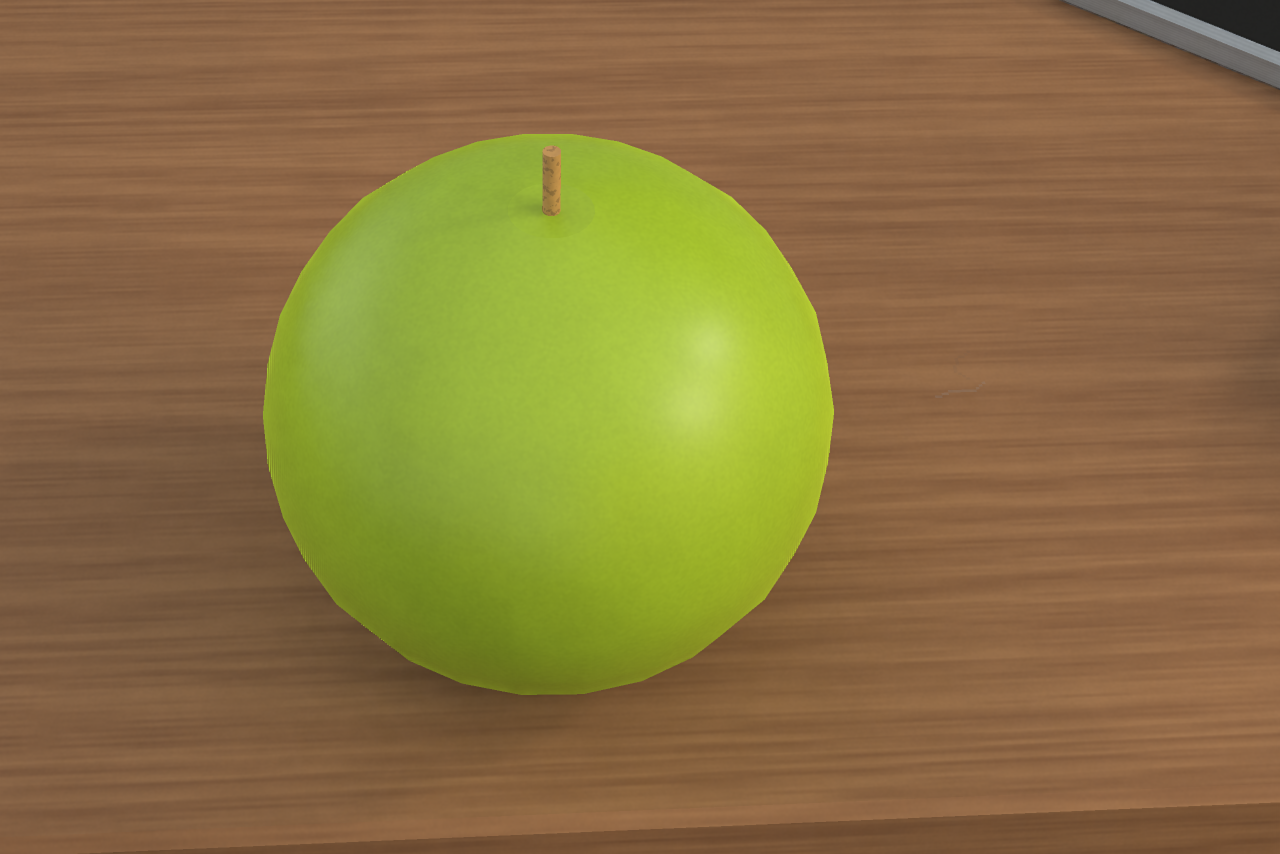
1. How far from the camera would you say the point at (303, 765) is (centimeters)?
37 cm
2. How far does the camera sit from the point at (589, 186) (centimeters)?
35 cm
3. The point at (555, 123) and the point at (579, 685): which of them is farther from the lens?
The point at (555, 123)
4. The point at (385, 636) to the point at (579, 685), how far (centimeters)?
3 cm
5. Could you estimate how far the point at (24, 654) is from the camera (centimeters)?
39 cm
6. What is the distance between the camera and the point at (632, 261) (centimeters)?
34 cm
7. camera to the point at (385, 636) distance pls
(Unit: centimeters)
36 cm
